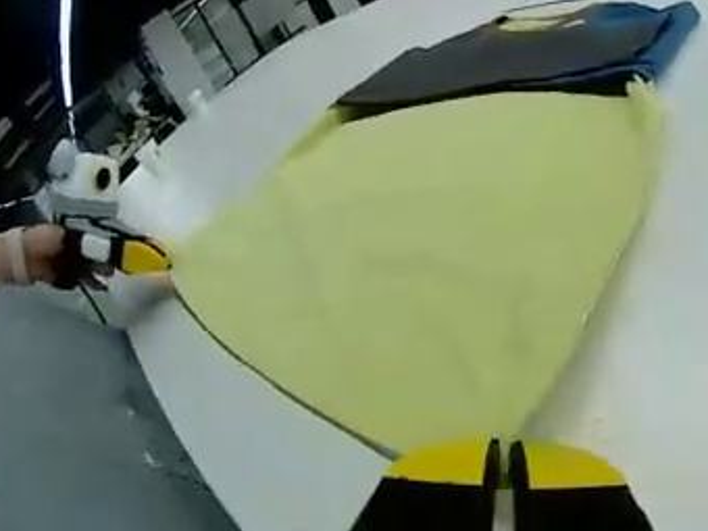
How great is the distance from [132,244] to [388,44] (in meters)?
0.499

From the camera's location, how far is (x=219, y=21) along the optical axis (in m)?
5.257

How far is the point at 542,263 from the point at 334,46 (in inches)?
35.68

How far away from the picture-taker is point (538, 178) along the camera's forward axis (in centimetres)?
19.8

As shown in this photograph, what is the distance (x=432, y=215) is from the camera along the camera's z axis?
224mm

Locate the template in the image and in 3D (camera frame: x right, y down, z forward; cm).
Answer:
[434, 240], at (3.9, -1.2, 21.0)

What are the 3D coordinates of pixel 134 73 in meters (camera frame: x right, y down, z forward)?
(-3.141, -2.340, 4.979)

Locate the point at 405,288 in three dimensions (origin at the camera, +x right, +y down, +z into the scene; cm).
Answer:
(2.3, 1.0, 19.9)

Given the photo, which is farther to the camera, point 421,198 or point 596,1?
point 596,1

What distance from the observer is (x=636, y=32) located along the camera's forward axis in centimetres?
24.4

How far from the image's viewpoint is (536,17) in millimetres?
400

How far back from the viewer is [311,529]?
14.9 centimetres

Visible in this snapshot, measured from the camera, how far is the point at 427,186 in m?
0.246

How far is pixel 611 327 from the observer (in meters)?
0.132

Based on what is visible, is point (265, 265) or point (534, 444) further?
point (265, 265)

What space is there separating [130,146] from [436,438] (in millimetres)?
5731

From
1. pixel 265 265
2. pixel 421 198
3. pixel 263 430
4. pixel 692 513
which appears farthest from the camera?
pixel 265 265

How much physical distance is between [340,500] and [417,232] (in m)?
0.133
